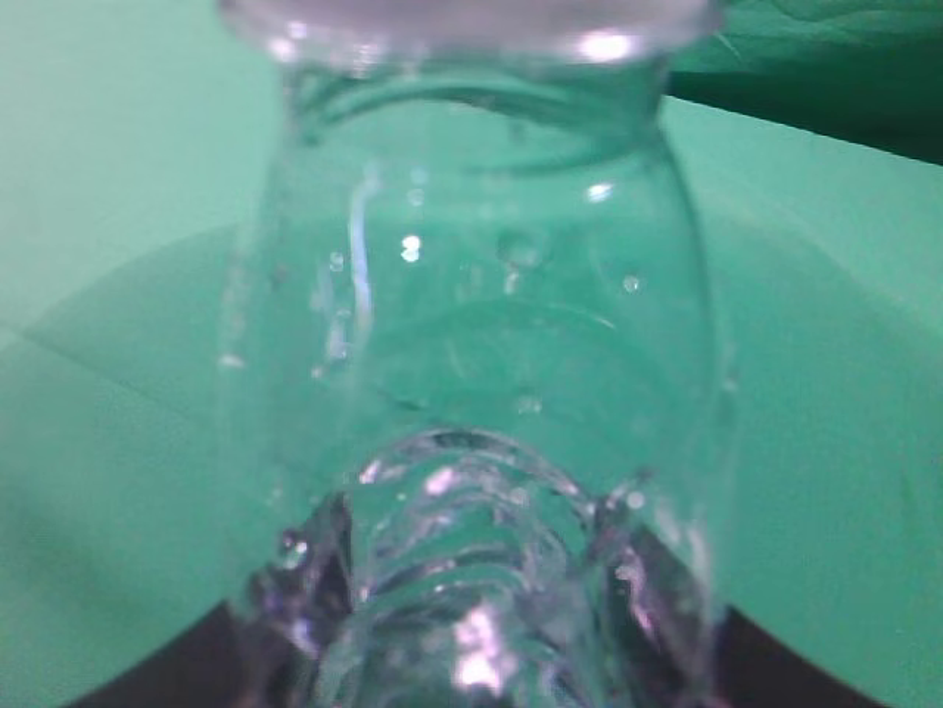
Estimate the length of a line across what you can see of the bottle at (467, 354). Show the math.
Actual size: about 17.7 cm
Edge pixels: (223, 354), (721, 354)
Size in the image = 721 - 223 = 498 px
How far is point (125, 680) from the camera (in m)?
0.068
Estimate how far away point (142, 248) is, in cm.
29.0
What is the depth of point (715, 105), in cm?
45.5
